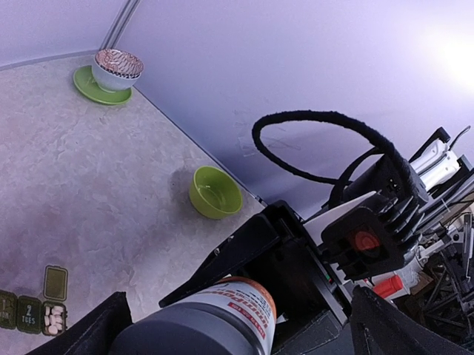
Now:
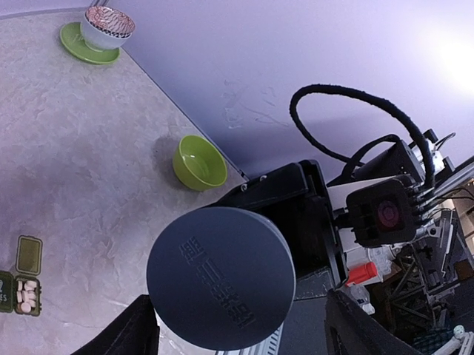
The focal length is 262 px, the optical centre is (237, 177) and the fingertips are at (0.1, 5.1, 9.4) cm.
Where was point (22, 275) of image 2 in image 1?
[49, 301]
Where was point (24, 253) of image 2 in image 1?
[51, 281]
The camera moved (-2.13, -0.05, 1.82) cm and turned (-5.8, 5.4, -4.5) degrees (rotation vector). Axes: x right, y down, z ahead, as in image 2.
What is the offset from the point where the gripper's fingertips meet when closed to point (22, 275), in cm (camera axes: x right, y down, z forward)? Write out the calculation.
Same point in image 1: (49, 301)
Lens distortion: too large to triangulate
Estimated depth ~ 18.7 cm
Right of the camera ~ -21.6 cm
Down from the camera ~ 9.8 cm
Offset = (right, down, depth) - fingertips = (-21.6, 9.8, 18.7) - (0.1, 5.1, 9.4) = (-21.7, 4.7, 9.3) cm
Between the fingers? no
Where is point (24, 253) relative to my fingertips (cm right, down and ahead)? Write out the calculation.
Same point in image 1: (51, 281)
Lens distortion: too large to triangulate
Estimated depth ~ 20.0 cm
Right of the camera ~ -22.1 cm
Down from the camera ~ 7.8 cm
Offset = (right, down, depth) - fingertips = (-22.1, 7.8, 20.0) - (0.1, 5.1, 9.4) = (-22.2, 2.7, 10.6) cm
Between the fingers? no
